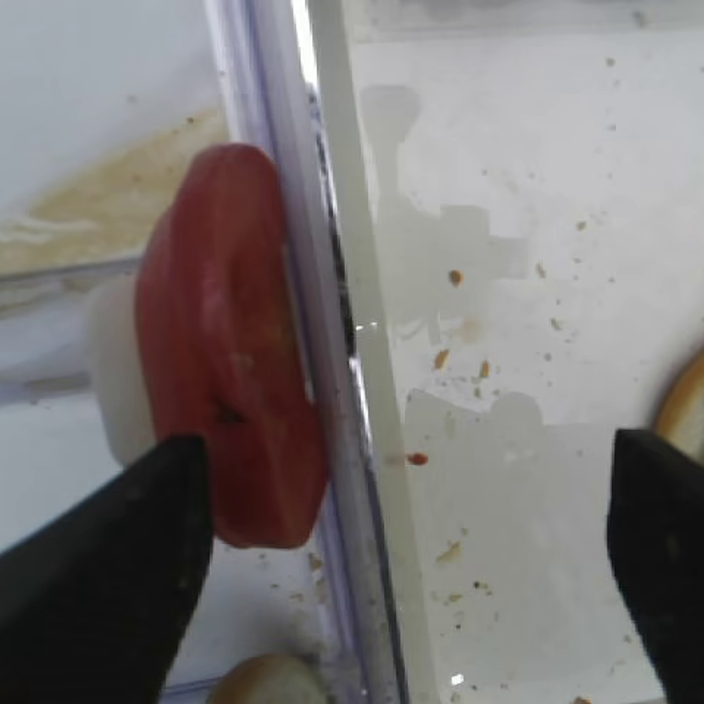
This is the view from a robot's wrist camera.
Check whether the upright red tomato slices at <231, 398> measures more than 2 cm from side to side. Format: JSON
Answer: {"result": true}
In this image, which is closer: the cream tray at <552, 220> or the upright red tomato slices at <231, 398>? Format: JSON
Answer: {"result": "upright red tomato slices"}
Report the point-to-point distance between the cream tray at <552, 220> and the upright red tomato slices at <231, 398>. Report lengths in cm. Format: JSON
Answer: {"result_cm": 10.2}
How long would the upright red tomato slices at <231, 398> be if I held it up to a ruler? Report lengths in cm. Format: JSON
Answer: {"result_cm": 8.1}
